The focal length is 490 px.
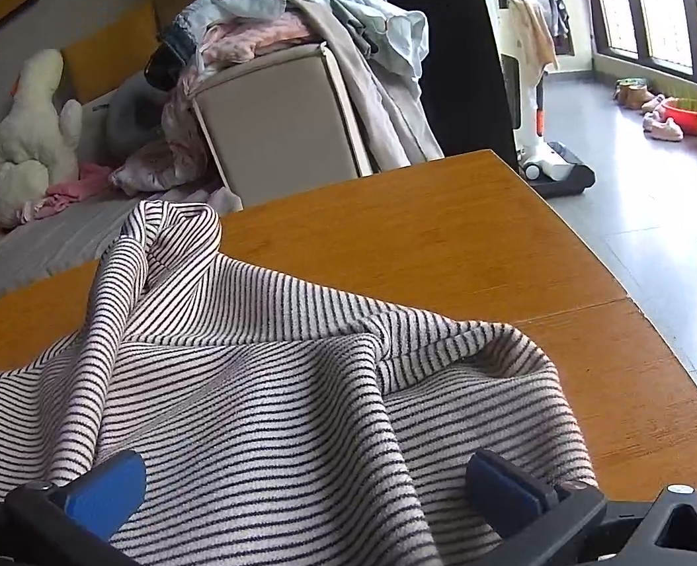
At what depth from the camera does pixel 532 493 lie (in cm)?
9.5

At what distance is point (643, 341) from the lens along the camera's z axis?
18.6 cm

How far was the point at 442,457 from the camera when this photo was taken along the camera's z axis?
0.136 meters

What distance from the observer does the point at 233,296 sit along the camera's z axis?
246 millimetres

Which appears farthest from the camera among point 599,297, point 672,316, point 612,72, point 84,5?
point 612,72

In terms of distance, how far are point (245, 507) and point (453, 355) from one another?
0.307 feet

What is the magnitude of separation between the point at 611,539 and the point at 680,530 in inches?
0.58

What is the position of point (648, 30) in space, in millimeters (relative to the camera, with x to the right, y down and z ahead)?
(1926, -1658, 2428)

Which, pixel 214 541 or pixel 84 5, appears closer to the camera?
pixel 214 541

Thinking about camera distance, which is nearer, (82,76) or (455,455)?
(455,455)

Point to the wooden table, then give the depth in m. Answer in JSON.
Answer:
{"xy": [464, 234], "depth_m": 0.309}

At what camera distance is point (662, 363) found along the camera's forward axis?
172 mm

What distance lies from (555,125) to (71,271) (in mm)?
2442

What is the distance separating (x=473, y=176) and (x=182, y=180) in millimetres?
683

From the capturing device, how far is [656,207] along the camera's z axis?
4.585 ft

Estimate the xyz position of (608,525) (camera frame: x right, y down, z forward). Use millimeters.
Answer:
(51, 44, 76)

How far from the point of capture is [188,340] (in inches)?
8.80

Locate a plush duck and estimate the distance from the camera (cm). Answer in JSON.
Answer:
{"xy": [28, 135], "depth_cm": 127.7}

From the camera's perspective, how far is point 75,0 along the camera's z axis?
1.373 m
